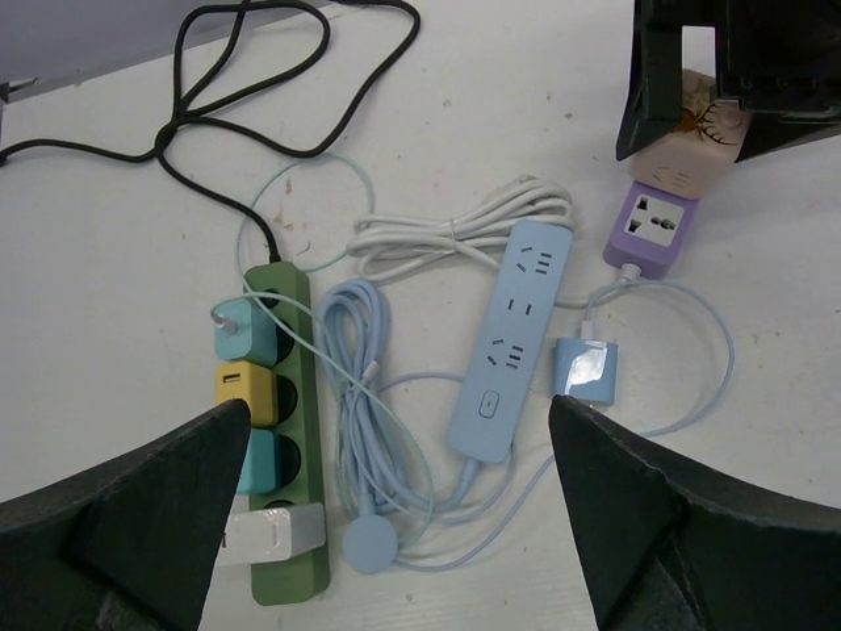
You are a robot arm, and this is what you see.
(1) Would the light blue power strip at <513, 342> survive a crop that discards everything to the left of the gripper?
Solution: Yes.
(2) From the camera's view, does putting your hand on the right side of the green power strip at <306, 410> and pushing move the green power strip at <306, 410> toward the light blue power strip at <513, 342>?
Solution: No.
